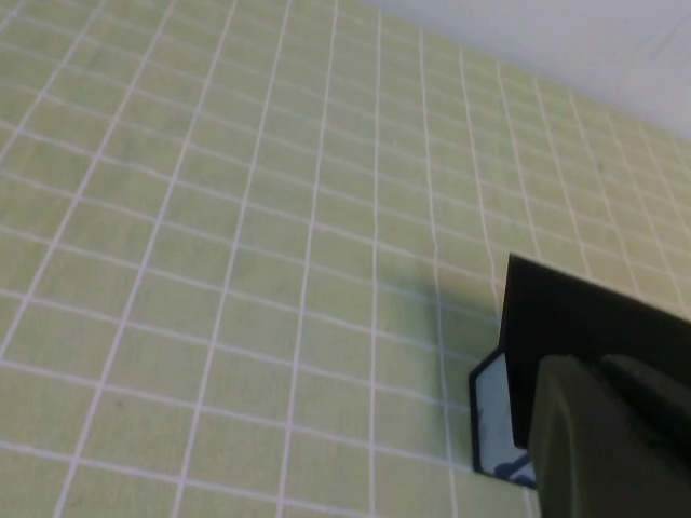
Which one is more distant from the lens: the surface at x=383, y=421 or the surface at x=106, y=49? the surface at x=106, y=49
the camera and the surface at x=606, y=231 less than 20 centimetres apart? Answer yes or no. no
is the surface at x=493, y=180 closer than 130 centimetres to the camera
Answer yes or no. yes
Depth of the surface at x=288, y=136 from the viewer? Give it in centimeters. roughly 51.3 centimetres
